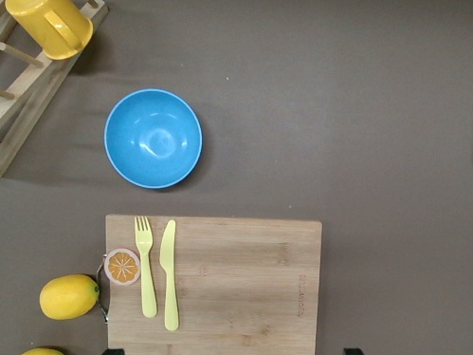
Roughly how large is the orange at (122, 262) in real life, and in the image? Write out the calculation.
True span ≈ 5.6 cm
Edges: (122, 249), (122, 285)
Apparent span = 285 - 249 = 36 px
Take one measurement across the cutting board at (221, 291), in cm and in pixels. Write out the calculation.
True span ≈ 32.4 cm
Edges: (110, 287), (318, 295)
Apparent span = √((318 - 110)² + (295 - 287)²) = 208 px
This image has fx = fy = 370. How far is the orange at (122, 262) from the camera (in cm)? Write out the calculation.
Distance from the camera = focal length × true span / apparent span = 370 × 5.6 / 36 = 57.6 cm
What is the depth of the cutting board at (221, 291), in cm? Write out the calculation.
Distance from the camera = focal length × true span / apparent span = 370 × 32.4 / 208 = 57.6 cm
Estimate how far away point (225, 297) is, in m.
0.57
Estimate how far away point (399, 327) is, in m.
0.59
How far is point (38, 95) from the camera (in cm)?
52.8
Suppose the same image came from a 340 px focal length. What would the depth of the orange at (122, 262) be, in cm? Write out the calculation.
Distance from the camera = focal length × true span / apparent span = 340 × 5.6 / 36 = 52.9 cm
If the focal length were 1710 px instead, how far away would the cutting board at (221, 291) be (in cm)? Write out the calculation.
Distance from the camera = focal length × true span / apparent span = 1710 × 32.4 / 208 = 266.4 cm
